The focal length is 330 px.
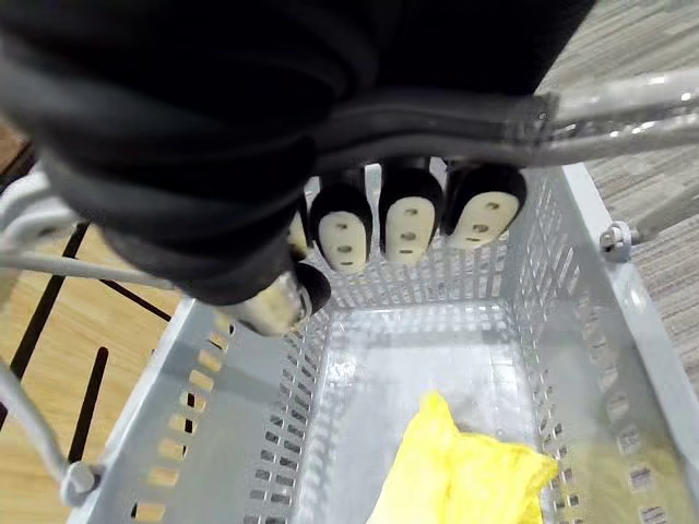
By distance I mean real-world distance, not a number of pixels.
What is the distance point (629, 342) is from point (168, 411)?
21.6 centimetres

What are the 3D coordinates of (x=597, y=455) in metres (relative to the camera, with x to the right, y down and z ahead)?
(0.120, 0.085, 0.154)

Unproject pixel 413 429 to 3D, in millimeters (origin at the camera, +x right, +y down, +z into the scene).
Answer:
(60, 130, 277)

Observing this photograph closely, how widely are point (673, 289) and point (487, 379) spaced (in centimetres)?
44.6

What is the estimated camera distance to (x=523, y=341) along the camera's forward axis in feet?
0.979

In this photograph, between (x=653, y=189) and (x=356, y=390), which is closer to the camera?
(x=356, y=390)

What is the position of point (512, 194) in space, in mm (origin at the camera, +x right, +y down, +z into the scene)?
(42, -20, 81)

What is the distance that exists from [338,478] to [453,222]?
0.936 ft

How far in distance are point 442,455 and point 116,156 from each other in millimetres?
288

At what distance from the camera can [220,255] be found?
6.0 centimetres

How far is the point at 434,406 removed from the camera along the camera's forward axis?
0.915 feet

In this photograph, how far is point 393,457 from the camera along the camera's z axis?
0.292m

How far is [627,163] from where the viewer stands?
68.3 centimetres

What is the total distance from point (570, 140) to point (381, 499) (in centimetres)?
28.4

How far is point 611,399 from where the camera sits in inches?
5.46

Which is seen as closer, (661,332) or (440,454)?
(661,332)

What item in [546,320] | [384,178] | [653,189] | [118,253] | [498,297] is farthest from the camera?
[653,189]

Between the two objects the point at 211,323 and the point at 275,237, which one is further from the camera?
the point at 211,323

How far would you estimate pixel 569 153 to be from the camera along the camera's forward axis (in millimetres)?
70

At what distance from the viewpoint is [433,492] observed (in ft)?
0.799

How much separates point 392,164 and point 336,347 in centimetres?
31.0

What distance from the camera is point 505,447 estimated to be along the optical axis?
0.800ft

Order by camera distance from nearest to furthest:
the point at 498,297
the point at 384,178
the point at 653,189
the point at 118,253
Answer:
1. the point at 118,253
2. the point at 384,178
3. the point at 498,297
4. the point at 653,189
